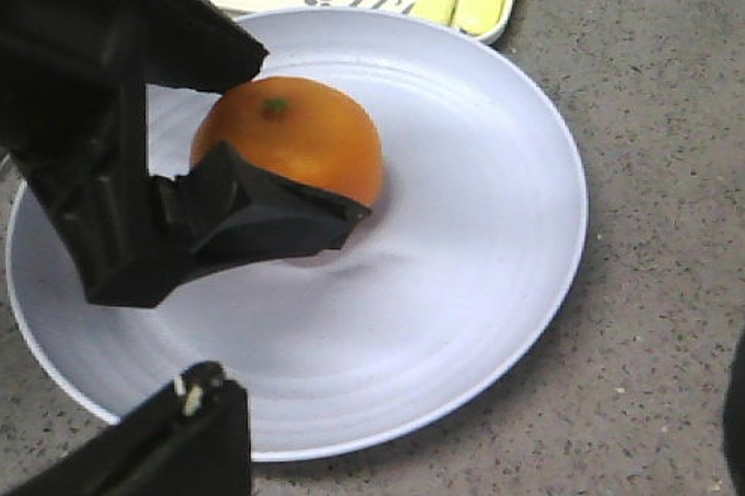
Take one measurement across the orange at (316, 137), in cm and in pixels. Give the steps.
Physical size ≈ 6.7 cm
Edge pixels: (209, 112), (381, 153)
Size in the image = sqrt((381 - 209)^2 + (153 - 112)^2) = 177 px
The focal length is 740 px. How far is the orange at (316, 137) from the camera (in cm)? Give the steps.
Depth = focal length * physical size / size in the image = 740 * 6.7 / 177 = 28.0 cm
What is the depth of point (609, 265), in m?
0.318
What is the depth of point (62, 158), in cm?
20.2
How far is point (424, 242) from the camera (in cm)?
31.9
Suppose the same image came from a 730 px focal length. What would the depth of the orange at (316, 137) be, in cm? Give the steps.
Depth = focal length * physical size / size in the image = 730 * 6.7 / 177 = 27.6 cm
